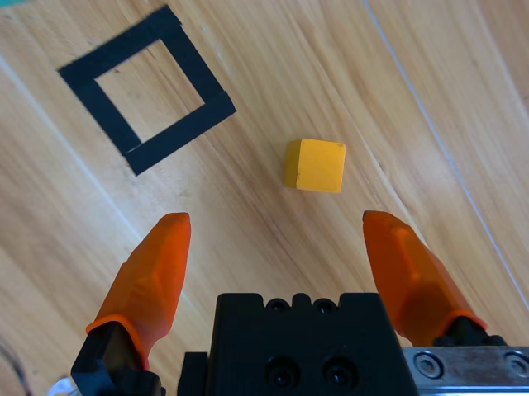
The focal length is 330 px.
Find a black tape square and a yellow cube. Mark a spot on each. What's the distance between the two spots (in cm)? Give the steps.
Black tape square: at (183, 132), depth: about 27.5 cm
Yellow cube: at (314, 165), depth: about 25.8 cm
Gap across the image: about 11.3 cm
Depth gap = 27.5 - 25.8 = 1.7 cm
Straight-line distance = sqrt(gap across the image^2 + depth gap^2) = sqrt(11.3^2 + 1.7^2) = 11.4 cm
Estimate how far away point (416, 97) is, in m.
0.31
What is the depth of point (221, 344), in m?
0.07
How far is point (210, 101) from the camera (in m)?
0.28
